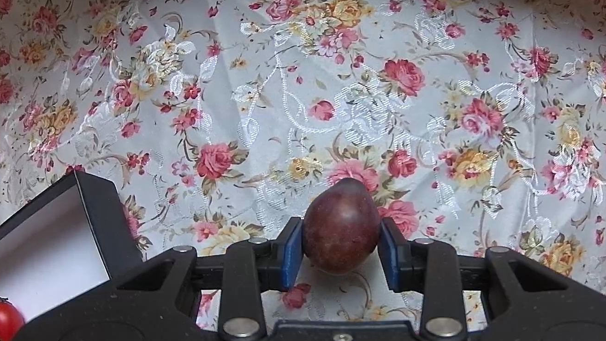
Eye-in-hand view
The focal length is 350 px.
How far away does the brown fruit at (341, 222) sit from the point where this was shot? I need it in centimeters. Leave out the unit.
12.9
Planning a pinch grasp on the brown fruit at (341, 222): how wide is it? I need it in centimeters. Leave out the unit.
3.5
